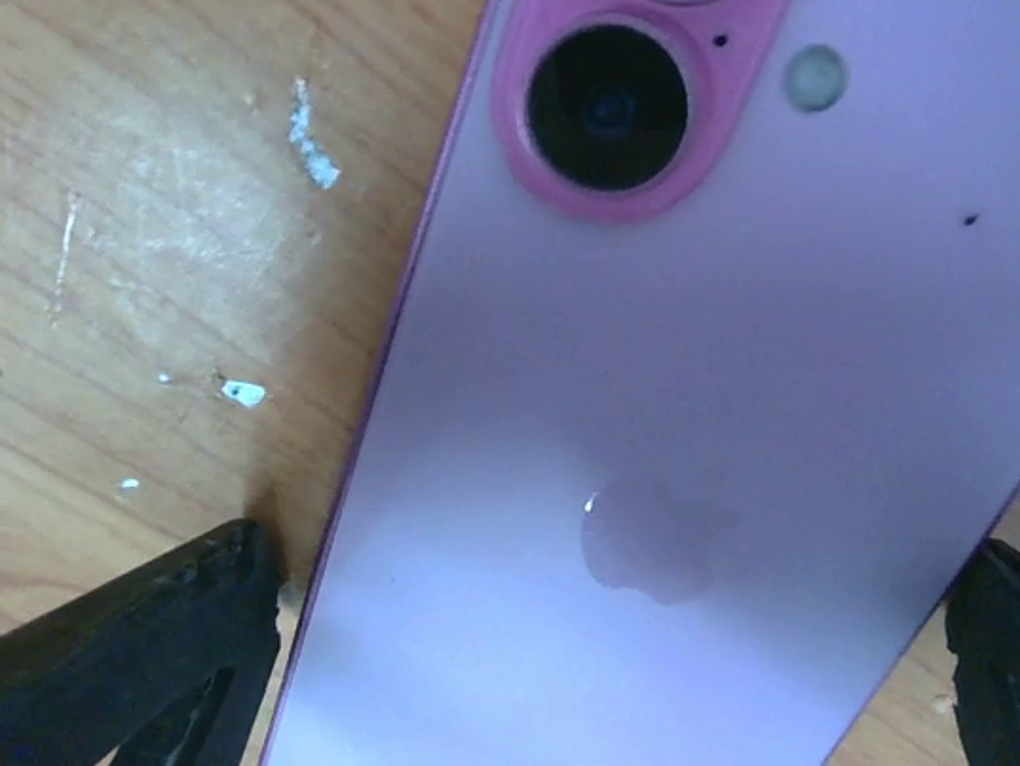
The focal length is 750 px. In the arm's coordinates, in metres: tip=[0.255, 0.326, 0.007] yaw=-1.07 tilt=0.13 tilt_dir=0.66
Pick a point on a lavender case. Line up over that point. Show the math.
Lavender case: pixel (703, 422)
Spot straight below the gripper: (618, 559)
Gap right in the picture ≈ 0.009 m
Gap up in the picture ≈ 0.023 m
Picture right, in the arm's axes = (cos(yaw), sin(yaw)) = (cos(-1.07), sin(-1.07)) = (0.480, -0.877)
Picture up, in the arm's axes = (-sin(yaw), cos(yaw)) = (0.877, 0.480)
Move = gap right * picture right + gap up * picture up = 0.009 * (0.480, -0.877) + 0.023 * (0.877, 0.480) = (0.024, 0.003) m
Goal = tip + move = (0.255, 0.326) + (0.024, 0.003) = (0.279, 0.329) m
Length of the move = sqrt(0.024^2 + 0.003^2) = 0.024 m
Lined up to begin with (within 0.02 m)? 0.024 >= 0.02, so no
